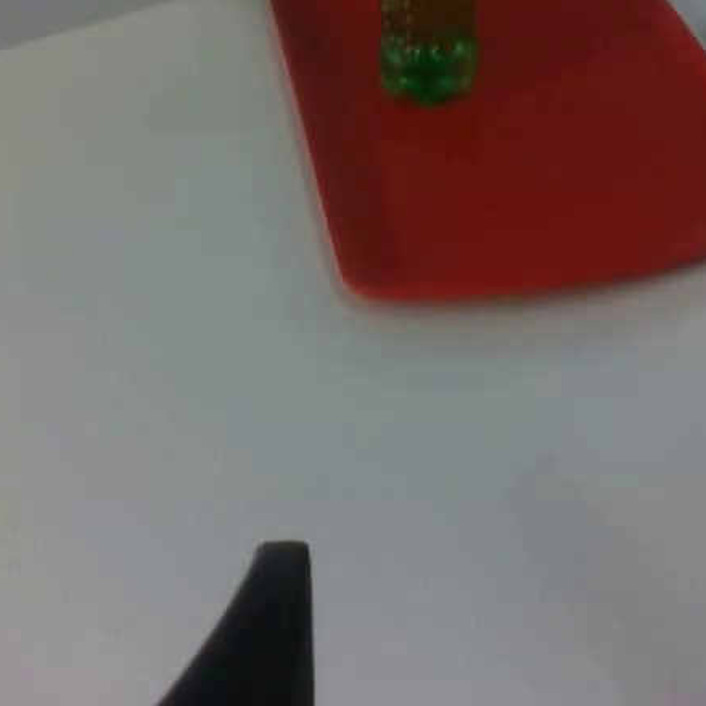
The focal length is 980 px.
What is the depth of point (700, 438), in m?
0.459
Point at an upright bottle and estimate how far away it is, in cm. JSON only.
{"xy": [425, 15], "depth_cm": 58.4}
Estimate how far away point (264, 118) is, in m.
0.642
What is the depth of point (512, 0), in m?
0.696
